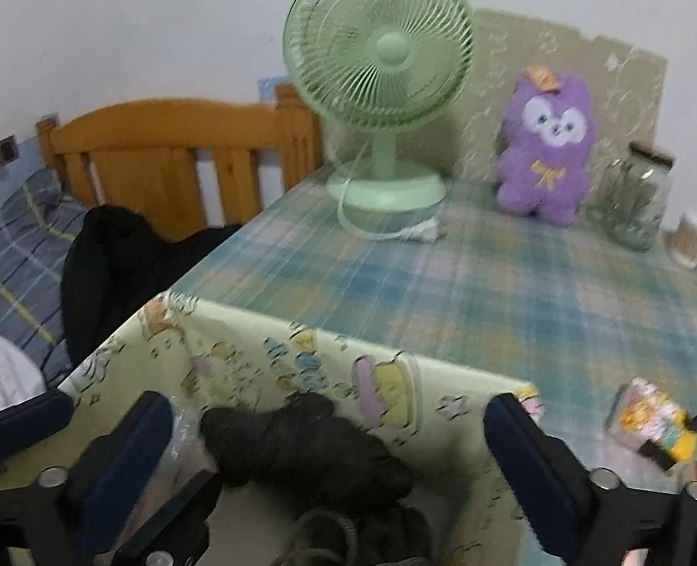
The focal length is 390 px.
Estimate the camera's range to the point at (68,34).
66.2 centimeters from the camera.
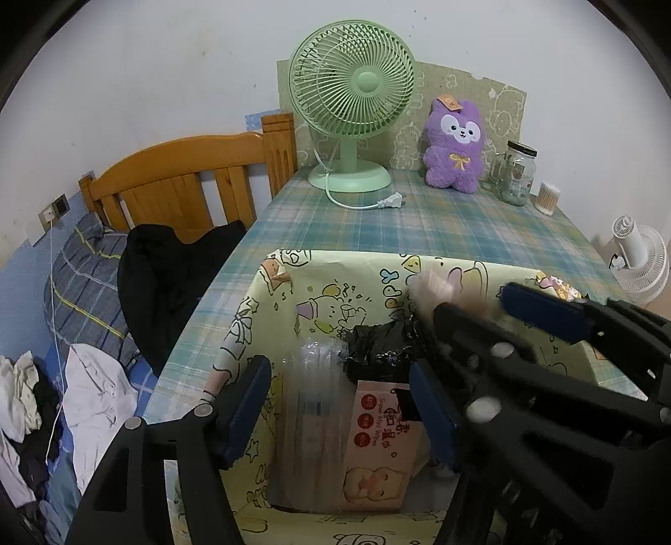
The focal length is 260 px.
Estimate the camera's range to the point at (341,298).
16.9 centimeters from the camera.
